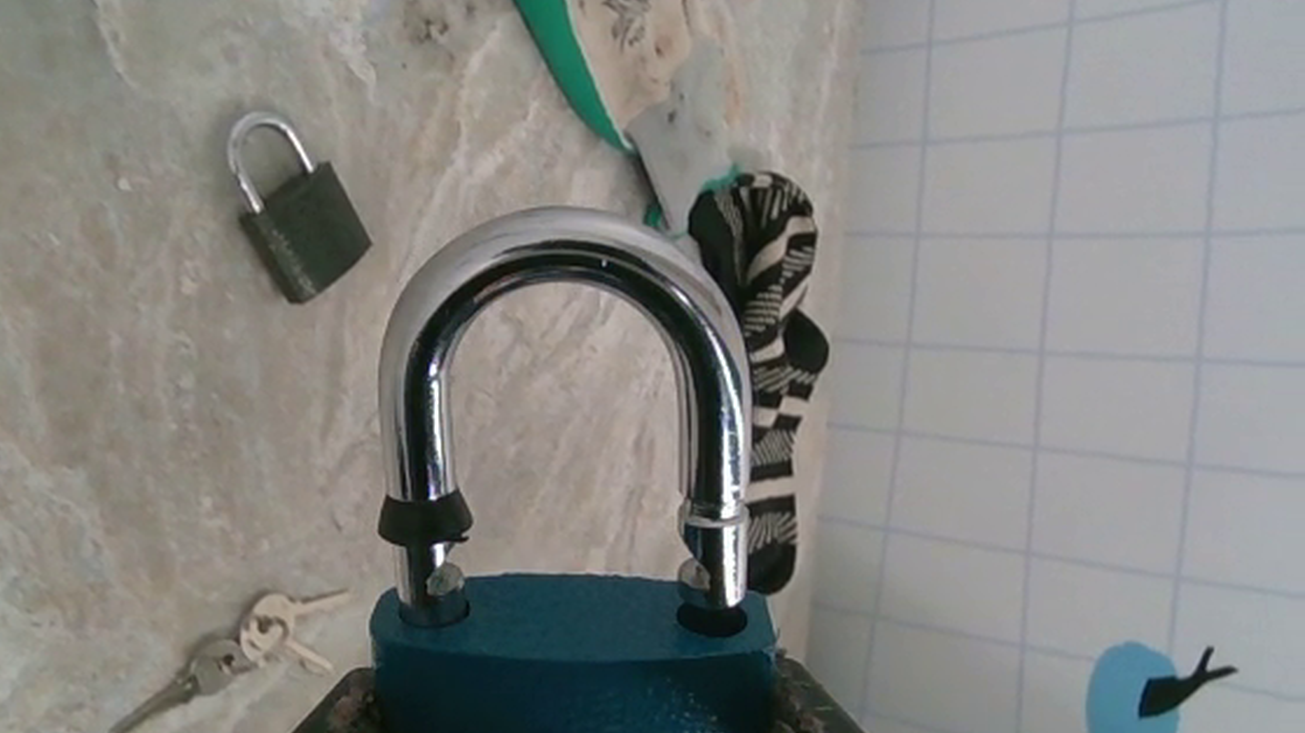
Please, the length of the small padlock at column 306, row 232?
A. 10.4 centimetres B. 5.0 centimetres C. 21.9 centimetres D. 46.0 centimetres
B.
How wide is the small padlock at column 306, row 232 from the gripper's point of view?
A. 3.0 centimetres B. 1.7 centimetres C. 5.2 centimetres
A.
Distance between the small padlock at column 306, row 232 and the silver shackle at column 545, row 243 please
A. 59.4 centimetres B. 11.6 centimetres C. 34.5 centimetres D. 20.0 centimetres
D.
